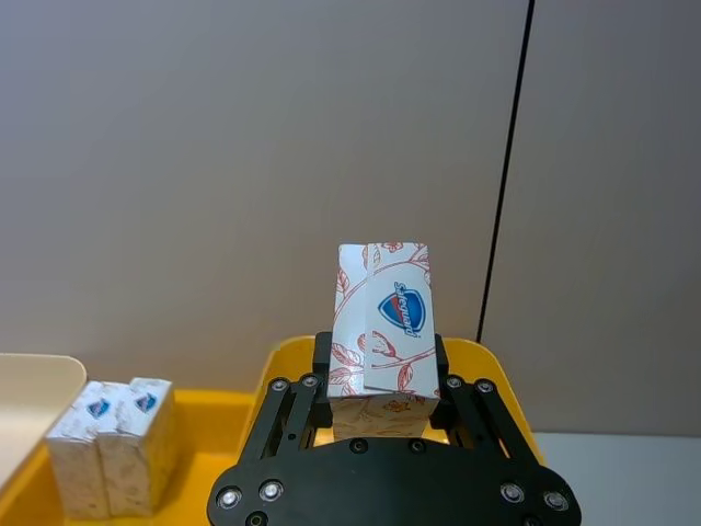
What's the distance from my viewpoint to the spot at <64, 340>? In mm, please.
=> ~428 mm
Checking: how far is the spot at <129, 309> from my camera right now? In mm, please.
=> ~407 mm
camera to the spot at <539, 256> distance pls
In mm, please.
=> ~360 mm
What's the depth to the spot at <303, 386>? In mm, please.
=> ~146 mm
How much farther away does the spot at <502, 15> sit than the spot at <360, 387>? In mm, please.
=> ~144 mm
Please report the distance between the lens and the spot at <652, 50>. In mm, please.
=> ~283 mm
